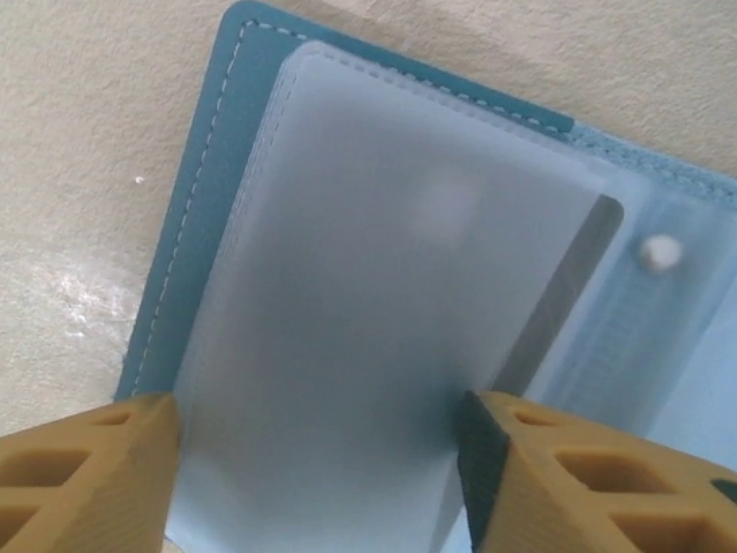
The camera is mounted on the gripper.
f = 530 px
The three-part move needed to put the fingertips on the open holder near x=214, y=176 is 19 mm left, 39 mm up and 16 mm forward.
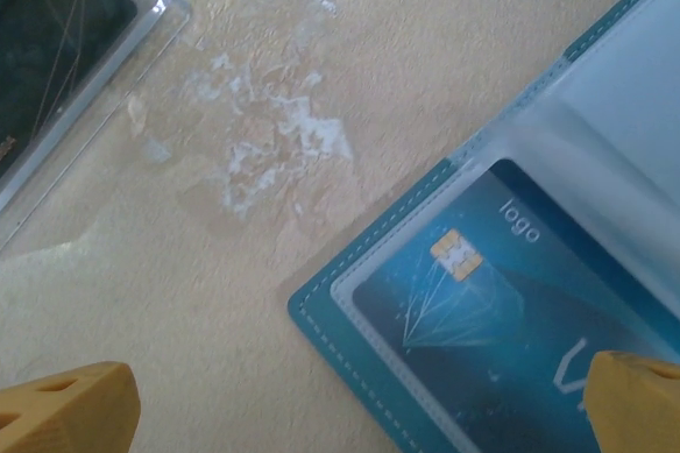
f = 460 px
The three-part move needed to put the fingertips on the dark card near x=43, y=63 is 91 mm left, 53 mm up and 66 mm forward.
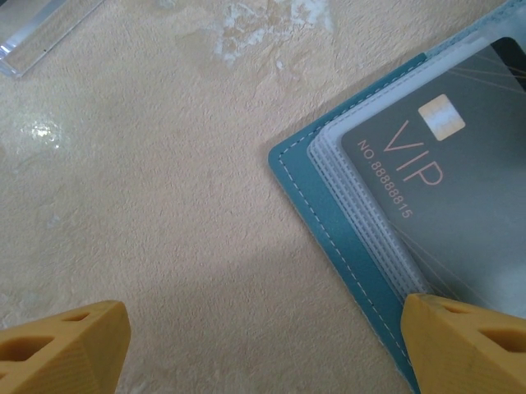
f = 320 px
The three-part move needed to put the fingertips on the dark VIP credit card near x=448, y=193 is 52 mm right, 33 mm up and 12 mm forward.
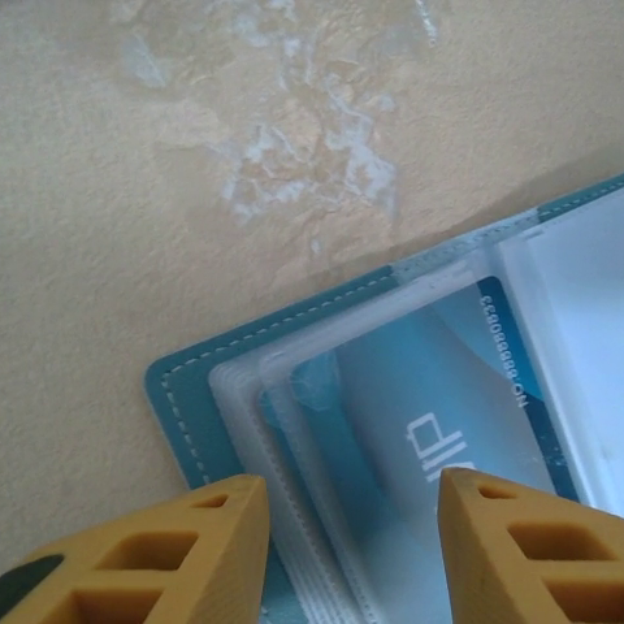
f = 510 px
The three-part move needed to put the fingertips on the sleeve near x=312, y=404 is 7 mm left, 11 mm up and 12 mm forward.
